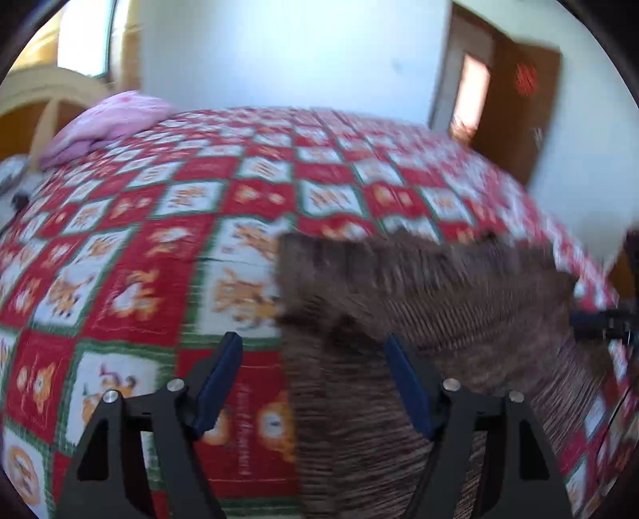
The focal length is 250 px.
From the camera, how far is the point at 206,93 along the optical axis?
55.35 inches

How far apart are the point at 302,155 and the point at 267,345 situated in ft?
1.233

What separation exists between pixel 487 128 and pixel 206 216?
113.82 inches

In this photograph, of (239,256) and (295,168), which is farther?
(295,168)

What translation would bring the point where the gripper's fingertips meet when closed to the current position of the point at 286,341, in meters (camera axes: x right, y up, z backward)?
(-0.016, -0.008, -0.016)

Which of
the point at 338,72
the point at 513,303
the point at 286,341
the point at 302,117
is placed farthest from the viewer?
the point at 338,72

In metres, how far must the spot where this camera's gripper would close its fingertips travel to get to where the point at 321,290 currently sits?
0.048

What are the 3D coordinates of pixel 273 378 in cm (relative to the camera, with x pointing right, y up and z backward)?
(-2.3, -6.3, -13.4)

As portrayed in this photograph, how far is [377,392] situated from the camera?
0.128m

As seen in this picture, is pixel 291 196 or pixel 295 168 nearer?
pixel 291 196

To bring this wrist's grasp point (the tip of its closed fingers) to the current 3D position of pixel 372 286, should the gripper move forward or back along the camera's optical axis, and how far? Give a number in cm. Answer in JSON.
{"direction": "forward", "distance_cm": 5.5}

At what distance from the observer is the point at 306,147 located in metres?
0.453

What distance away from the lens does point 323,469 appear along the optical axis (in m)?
0.095

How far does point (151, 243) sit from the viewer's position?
0.205 m

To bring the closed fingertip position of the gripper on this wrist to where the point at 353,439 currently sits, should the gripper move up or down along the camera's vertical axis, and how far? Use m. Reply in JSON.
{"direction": "down", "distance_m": 0.056}

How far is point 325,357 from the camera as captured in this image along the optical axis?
0.457 ft

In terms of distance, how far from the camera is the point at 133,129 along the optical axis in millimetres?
581

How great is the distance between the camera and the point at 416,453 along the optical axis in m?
0.101

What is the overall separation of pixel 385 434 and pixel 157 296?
0.184 metres

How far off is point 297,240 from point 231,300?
3.00 inches

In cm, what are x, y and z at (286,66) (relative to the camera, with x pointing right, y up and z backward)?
(-20.1, 158.2, -138.1)

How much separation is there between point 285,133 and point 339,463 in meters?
0.616

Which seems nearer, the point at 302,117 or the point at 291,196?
the point at 291,196

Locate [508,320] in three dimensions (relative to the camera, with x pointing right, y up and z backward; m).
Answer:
(0.179, -0.045, -0.166)

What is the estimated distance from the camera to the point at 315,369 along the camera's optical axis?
13.3 centimetres

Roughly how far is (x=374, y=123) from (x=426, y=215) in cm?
71.3

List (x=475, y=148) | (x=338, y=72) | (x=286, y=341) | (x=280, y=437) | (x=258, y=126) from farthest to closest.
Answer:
(x=475, y=148) > (x=338, y=72) > (x=258, y=126) > (x=286, y=341) > (x=280, y=437)
